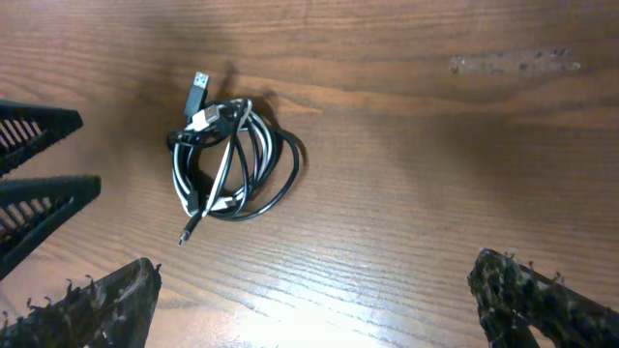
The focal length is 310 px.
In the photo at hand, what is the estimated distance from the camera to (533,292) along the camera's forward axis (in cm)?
6.9

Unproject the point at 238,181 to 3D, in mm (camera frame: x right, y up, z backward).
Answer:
(-61, -8, -283)

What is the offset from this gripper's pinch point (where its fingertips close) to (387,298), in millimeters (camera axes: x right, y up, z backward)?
(59, -57, -134)

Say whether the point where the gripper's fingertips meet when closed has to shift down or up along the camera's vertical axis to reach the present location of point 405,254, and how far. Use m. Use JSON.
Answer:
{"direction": "down", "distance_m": 0.025}

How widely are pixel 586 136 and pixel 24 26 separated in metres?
0.63

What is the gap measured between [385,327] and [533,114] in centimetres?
18.4

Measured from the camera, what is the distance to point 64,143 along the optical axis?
14.29 inches

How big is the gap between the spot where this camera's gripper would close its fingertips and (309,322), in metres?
0.17

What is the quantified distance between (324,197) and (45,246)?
1.066 feet

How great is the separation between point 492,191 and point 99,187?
0.26m

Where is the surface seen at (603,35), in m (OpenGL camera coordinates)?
(0.202, 0.093, -0.212)

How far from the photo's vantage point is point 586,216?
0.20m

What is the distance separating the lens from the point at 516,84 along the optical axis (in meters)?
0.22

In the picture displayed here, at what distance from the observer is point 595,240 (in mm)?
196

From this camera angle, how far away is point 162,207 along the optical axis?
0.30 m

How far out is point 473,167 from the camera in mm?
224

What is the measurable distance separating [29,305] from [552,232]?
1.628 feet

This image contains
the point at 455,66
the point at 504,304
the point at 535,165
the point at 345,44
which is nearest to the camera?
the point at 504,304

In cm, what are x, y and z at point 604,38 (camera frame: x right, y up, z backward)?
(20.2, 9.1, -21.2)

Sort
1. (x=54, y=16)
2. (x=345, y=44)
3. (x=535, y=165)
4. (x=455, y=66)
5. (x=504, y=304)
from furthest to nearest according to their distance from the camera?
(x=54, y=16), (x=345, y=44), (x=455, y=66), (x=535, y=165), (x=504, y=304)

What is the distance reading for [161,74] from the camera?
33.2 cm

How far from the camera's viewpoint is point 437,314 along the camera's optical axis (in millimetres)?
217

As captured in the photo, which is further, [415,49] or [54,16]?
[54,16]

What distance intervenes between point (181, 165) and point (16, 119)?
11.9 cm

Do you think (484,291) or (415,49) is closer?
(484,291)

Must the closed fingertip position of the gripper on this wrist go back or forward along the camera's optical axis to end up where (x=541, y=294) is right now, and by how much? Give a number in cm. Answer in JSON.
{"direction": "back", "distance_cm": 2.7}
